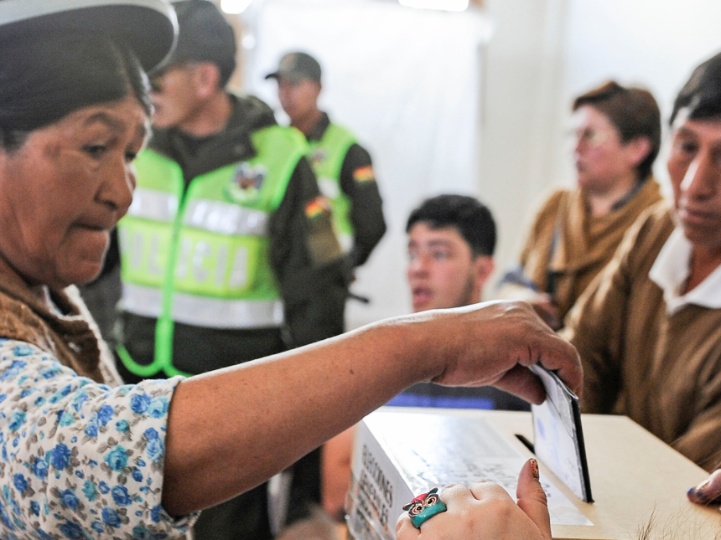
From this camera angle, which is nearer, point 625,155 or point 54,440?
point 54,440

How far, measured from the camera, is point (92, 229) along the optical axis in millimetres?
920

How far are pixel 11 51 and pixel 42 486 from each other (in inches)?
19.3

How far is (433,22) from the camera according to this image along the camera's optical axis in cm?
394

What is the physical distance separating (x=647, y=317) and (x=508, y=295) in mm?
753

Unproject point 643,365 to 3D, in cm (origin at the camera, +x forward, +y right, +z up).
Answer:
(130, 48, -16)

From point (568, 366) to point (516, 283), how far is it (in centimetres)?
151

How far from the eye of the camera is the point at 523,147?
4490 millimetres

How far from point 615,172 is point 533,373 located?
1.83m

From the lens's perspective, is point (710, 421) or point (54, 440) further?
point (710, 421)

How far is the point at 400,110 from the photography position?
3.97 metres

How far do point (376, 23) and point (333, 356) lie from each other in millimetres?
3504

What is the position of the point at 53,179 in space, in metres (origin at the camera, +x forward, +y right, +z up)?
(0.84, -0.36, 0.10)

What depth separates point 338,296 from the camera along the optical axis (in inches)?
80.6

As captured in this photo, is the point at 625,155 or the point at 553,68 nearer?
the point at 625,155

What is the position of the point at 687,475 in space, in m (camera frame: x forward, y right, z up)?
(0.84, 0.36, -0.23)

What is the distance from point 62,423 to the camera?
614 millimetres

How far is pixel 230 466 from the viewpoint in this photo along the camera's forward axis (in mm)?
615

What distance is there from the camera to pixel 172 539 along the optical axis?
0.70 meters

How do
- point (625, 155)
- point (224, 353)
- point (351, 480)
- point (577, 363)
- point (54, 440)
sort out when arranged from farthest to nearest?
point (625, 155)
point (224, 353)
point (351, 480)
point (577, 363)
point (54, 440)

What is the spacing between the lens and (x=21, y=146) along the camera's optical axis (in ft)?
2.71

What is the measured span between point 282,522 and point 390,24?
9.31 ft

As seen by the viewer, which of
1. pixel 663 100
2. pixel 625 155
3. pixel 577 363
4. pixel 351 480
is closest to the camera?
pixel 577 363
